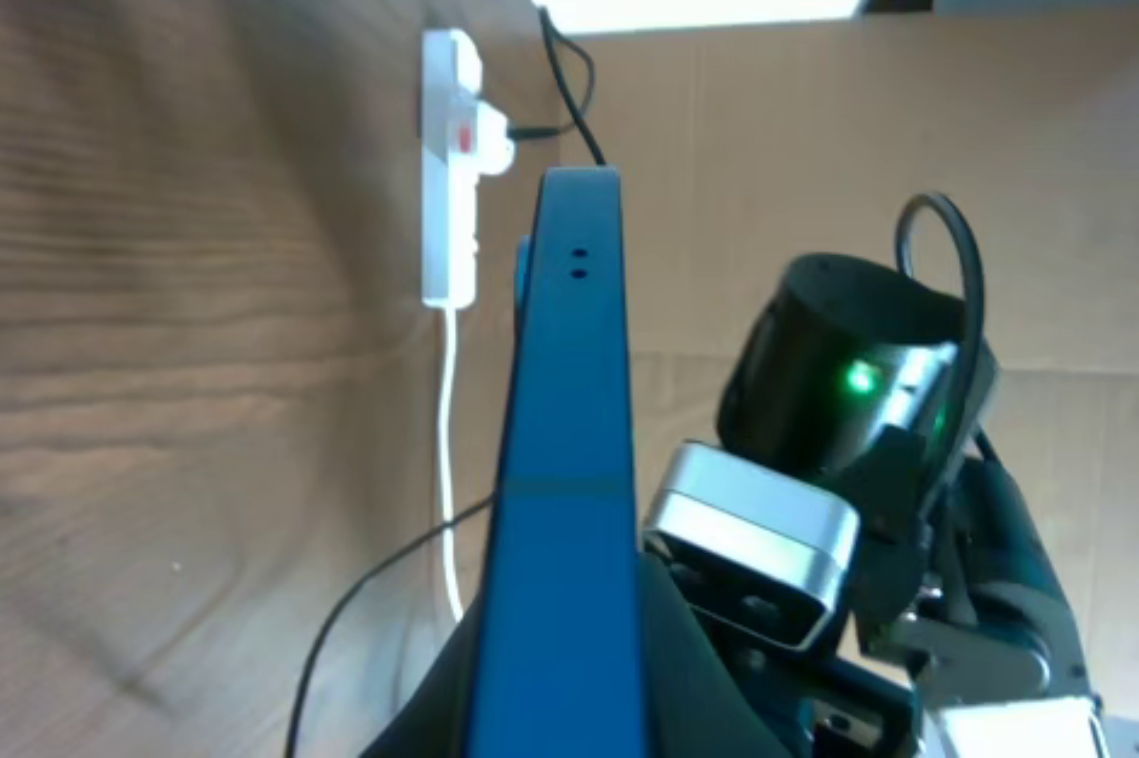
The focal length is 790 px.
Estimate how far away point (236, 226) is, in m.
0.37
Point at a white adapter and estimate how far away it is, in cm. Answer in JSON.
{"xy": [468, 148], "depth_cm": 56.8}
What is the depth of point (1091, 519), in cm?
90.9
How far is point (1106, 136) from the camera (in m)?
0.85
